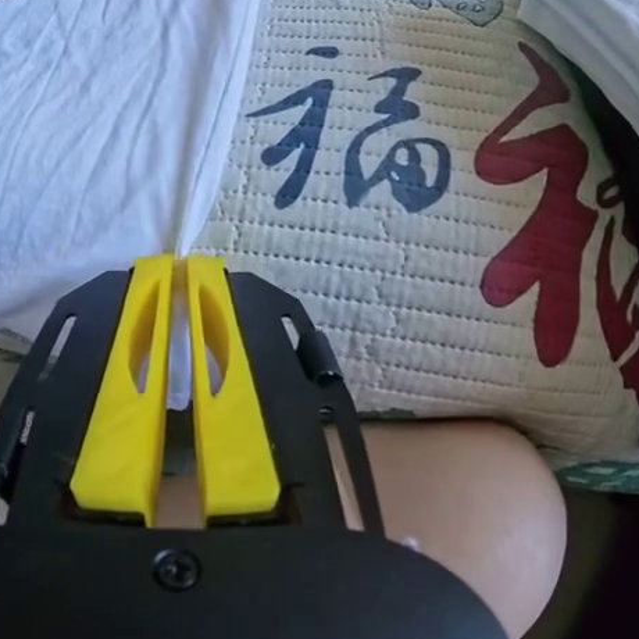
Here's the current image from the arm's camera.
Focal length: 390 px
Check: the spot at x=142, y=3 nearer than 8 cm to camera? nope
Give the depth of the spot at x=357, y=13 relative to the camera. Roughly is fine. 19 cm
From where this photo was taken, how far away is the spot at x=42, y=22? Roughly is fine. 18 cm
